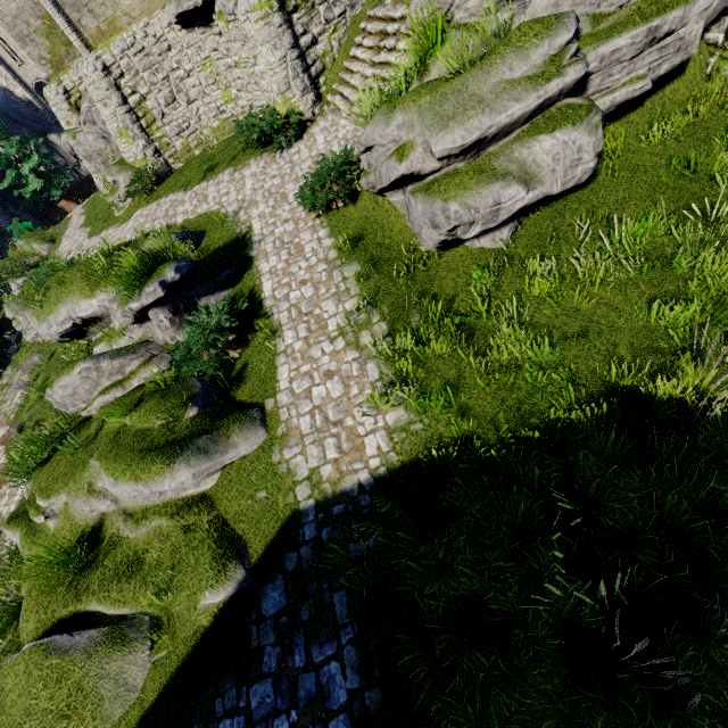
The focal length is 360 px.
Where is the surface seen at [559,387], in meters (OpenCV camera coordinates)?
(2.79, 0.33, 5.21)

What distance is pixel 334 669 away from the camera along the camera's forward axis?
431cm

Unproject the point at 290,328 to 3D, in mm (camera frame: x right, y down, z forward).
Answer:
(-1573, -768, 7805)

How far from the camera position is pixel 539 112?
20.0 ft

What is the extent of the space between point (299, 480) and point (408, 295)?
13.4 ft

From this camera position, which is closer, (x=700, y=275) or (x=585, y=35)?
(x=700, y=275)

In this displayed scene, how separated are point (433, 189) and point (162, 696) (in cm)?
863

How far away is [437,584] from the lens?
421 centimetres

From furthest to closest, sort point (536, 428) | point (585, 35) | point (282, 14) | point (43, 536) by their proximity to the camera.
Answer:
point (282, 14), point (43, 536), point (585, 35), point (536, 428)

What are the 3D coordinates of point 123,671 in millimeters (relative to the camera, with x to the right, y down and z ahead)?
(-3361, 4299, 5086)

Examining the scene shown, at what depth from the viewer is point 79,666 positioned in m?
5.12

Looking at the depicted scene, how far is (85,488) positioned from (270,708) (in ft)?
16.3

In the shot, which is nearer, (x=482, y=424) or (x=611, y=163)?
(x=482, y=424)

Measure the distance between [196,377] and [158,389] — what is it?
0.78m

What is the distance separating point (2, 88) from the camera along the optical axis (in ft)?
128

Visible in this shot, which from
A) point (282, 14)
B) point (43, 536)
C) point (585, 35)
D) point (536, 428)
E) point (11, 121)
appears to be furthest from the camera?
point (11, 121)

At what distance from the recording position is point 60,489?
6910mm

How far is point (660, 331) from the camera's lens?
5160mm

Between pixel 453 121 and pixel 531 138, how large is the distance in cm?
133

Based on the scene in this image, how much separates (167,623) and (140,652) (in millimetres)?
453

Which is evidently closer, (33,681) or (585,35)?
(33,681)

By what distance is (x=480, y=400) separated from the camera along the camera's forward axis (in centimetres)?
554

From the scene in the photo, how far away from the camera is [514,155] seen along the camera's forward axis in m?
6.16
